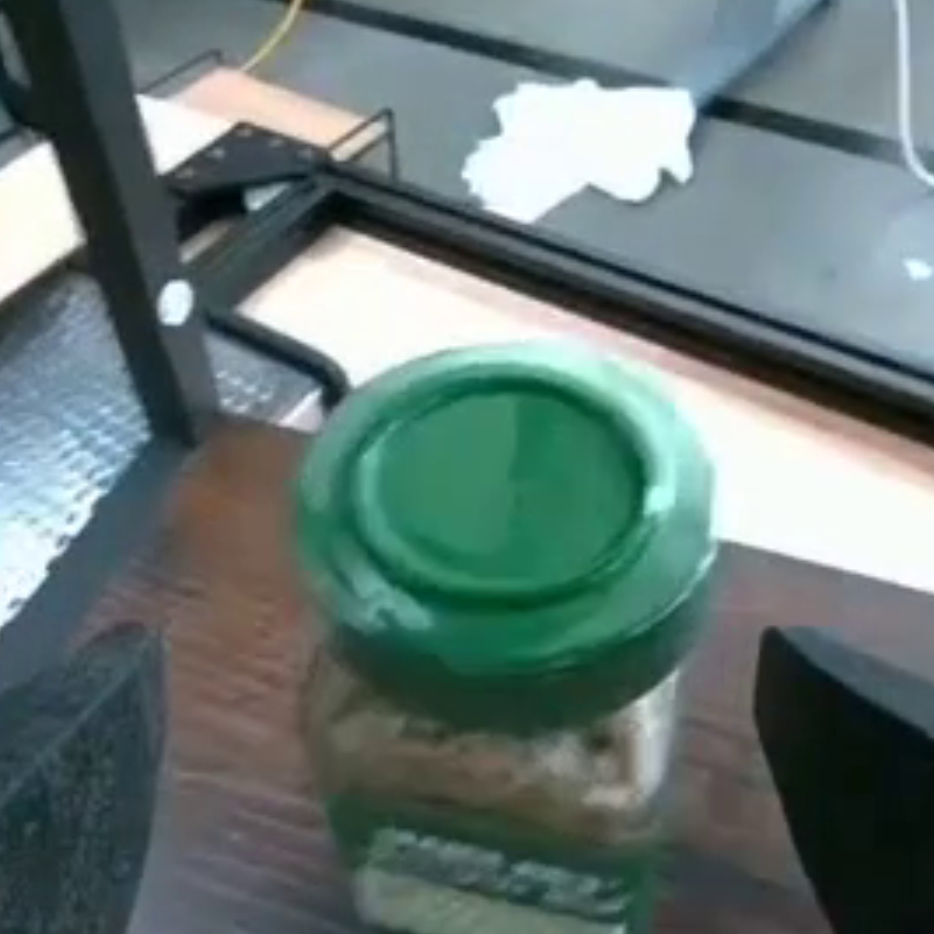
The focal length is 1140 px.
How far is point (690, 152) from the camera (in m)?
1.948
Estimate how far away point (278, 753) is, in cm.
21.9
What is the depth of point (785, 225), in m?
1.787
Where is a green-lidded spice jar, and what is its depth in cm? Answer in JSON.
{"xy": [498, 683], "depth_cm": 10.7}
